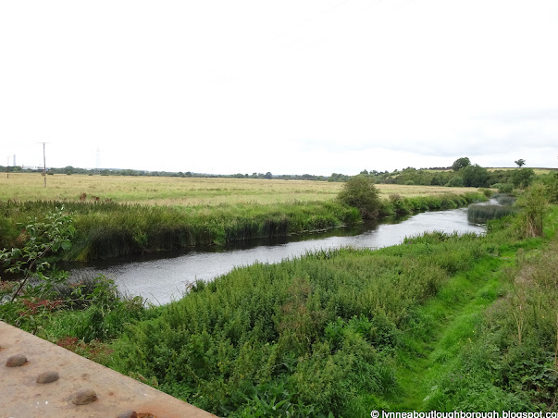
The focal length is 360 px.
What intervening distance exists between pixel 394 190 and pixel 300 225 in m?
49.1

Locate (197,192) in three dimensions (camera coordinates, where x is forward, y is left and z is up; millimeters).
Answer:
(43039, 9797, 1940)

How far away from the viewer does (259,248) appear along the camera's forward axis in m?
21.0

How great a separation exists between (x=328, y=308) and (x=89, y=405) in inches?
242

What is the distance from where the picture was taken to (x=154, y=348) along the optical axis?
5.31 m

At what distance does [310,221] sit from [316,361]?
22.9 m

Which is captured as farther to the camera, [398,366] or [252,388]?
[398,366]

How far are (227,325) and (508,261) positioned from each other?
39.7 ft

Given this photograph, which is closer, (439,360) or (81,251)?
(439,360)

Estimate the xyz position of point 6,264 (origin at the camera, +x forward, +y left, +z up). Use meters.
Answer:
(13.43, 10.20, -2.10)

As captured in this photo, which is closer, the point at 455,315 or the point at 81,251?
the point at 455,315

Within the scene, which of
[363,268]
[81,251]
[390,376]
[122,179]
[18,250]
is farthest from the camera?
[122,179]

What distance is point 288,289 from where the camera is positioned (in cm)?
743

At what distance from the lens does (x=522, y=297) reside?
655cm

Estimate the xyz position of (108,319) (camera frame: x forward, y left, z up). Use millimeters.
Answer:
(7668, 3649, -2374)

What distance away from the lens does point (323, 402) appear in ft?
14.2

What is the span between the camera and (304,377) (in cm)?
462

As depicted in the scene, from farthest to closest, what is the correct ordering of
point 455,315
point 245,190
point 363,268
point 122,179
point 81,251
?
point 122,179 → point 245,190 → point 81,251 → point 363,268 → point 455,315

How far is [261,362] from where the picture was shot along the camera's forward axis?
4976mm

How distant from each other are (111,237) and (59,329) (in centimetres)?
1099

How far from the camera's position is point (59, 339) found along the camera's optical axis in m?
5.68

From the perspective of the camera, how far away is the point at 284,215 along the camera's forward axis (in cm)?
2618

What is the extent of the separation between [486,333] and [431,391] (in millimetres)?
1582
